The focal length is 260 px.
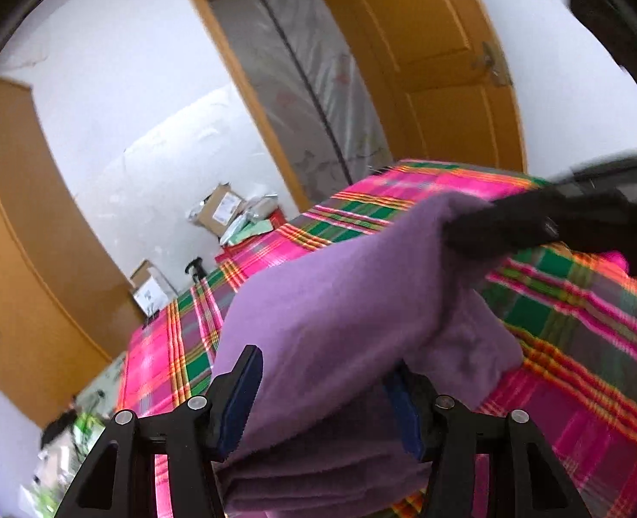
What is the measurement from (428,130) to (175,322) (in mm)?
1460

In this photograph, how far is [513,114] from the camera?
70.5 centimetres

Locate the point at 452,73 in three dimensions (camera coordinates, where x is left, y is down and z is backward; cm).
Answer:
(-57.8, -84.0, -85.4)

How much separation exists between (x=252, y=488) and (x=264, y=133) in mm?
1298

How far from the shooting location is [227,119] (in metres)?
1.063

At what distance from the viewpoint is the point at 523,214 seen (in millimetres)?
62

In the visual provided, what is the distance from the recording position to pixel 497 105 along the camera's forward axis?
0.752 m

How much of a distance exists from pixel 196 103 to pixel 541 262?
1.318m

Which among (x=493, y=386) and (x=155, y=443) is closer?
(x=155, y=443)

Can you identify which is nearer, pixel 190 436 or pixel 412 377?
pixel 190 436

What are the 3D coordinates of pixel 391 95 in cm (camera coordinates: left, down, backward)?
(-42.8, -99.3, -133.8)

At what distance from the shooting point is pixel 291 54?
126.3 cm

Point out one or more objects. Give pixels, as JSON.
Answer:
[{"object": "purple fleece garment", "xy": [338, 296]}]

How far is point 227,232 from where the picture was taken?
1057mm

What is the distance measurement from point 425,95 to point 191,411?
1.488m

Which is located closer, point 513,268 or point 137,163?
point 513,268

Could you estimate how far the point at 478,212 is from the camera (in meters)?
0.081

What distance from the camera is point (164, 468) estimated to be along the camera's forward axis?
169 millimetres
